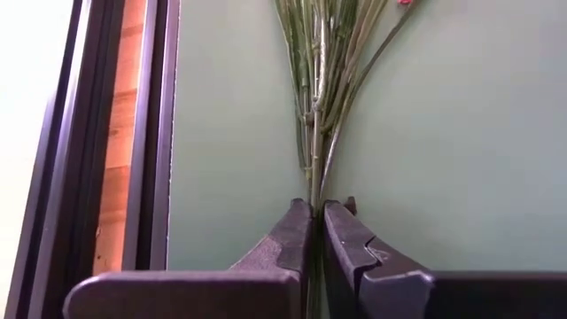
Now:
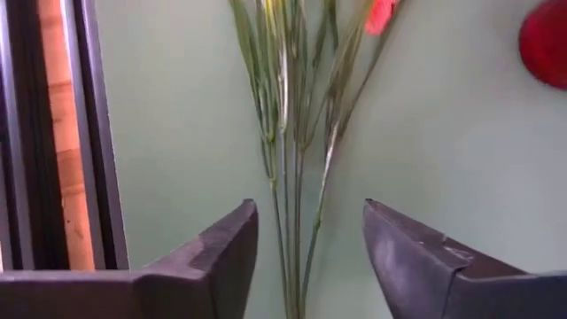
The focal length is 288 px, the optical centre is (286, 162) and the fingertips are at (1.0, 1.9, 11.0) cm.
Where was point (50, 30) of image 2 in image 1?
[128, 39]
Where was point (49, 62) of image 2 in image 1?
[119, 71]
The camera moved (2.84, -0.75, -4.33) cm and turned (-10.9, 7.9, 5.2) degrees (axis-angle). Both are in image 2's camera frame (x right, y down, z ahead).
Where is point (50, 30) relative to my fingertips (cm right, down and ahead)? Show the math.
Match in image 1: (128, 39)
Lens distortion: small
Corrected for the turn = (128, 39) rotated by (10.9, -7.9, -5.2) degrees = (33, -29)
Parallax in y = -29 - 30 = -59 px
Pixels from centre = -29 - 162 = -191 px
Depth = (focal length * move down - pixels from centre * move ahead) / parallax = (288 * (-0.75) - (-191) * (-4.33)) / (-59) = (-216 - 827.03) / (-59) = -1043.03 / (-59) = 17.7 cm
Right of the camera ≈ -14.7 cm
Down from the camera ≈ -8.2 cm
Offset = (right, down, depth) - fingertips = (-14.7, -8.2, 17.7) - (1.0, 1.9, 11.0) = (-15.7, -10.1, 6.7) cm
Would the fingertips close on that exact spot? no
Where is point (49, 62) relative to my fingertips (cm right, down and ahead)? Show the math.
Match in image 1: (119, 71)
Lens distortion: small
Corrected for the turn = (119, 71) rotated by (10.9, -7.9, -5.2) degrees = (31, 14)
Parallax in y = 14 - 62 = -48 px
Pixels from centre = 14 - 162 = -148 px
Depth = (focal length * move down - pixels from centre * move ahead) / parallax = (288 * (-0.75) - (-148) * (-4.33)) / (-48) = (-216 - 640.84) / (-48) = -856.84 / (-48) = 17.9 cm
Right of the camera ≈ -14.9 cm
Down from the camera ≈ -6.3 cm
Offset = (right, down, depth) - fingertips = (-14.9, -6.3, 17.9) - (1.0, 1.9, 11.0) = (-15.9, -8.2, 6.9) cm
Would the fingertips close on that exact spot? no
